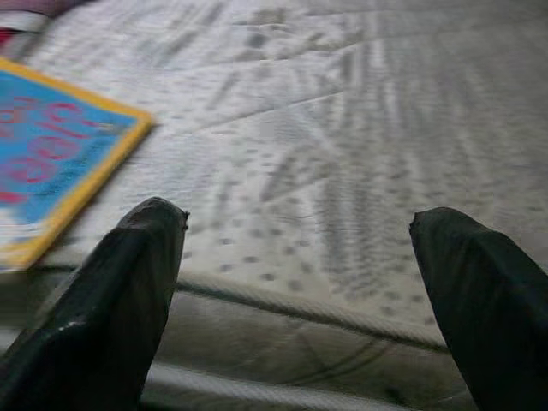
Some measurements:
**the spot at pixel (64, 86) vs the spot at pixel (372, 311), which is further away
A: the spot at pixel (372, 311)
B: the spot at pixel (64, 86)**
B

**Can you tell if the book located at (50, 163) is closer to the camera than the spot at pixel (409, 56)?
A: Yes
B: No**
A

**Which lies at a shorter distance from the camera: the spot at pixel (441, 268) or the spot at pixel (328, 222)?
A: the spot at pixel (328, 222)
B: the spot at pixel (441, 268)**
B

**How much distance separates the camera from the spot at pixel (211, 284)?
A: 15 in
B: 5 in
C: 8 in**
C

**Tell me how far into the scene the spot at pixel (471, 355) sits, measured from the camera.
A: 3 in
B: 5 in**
A

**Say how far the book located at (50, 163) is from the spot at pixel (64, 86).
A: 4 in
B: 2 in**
A

